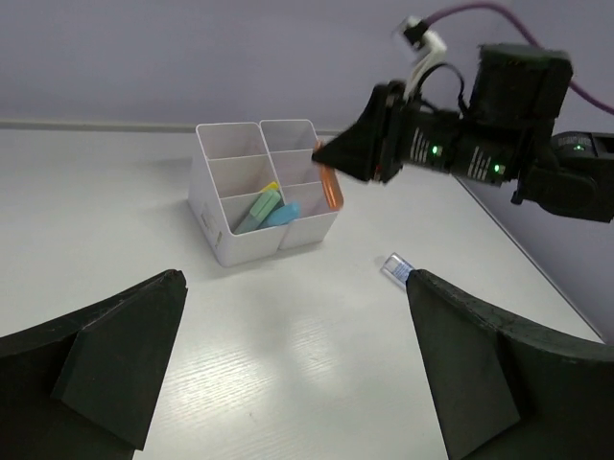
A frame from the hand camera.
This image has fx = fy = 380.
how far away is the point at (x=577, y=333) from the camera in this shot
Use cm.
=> Approximately 68.7 centimeters
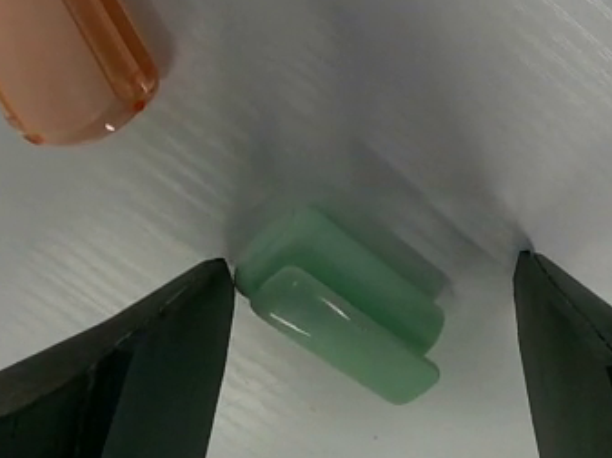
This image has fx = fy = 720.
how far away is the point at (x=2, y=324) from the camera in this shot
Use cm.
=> Approximately 18.3 centimeters
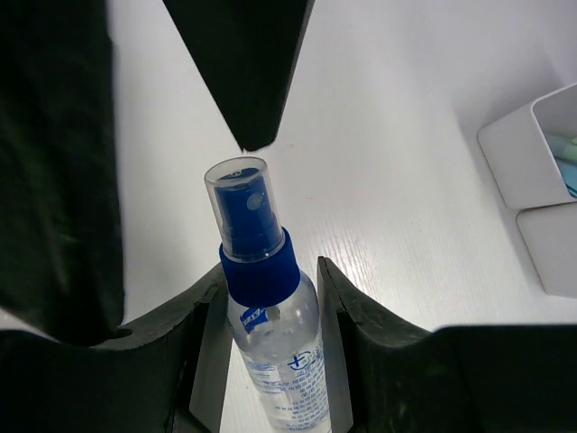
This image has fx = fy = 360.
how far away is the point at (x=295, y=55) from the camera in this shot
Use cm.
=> Approximately 11.2 centimeters
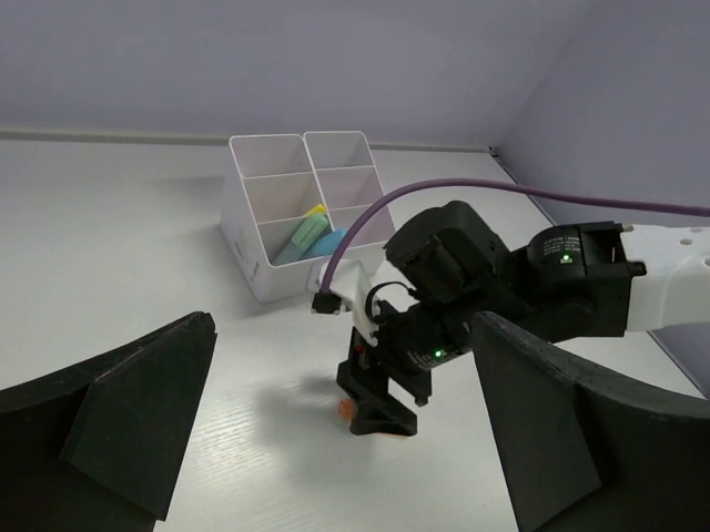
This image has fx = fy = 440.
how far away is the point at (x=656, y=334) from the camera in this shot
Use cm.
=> Approximately 79.1 centimeters
